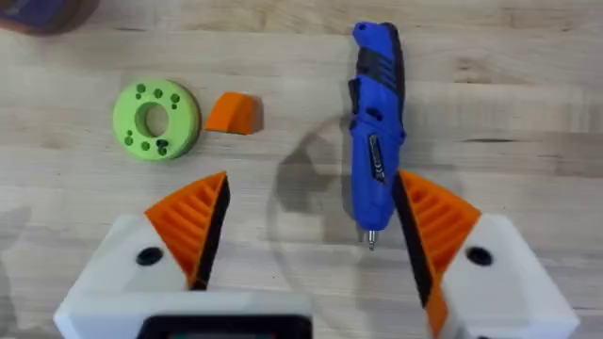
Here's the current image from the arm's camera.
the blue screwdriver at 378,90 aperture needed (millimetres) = 52
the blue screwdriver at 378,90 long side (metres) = 0.201
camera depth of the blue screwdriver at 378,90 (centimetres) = 33.0
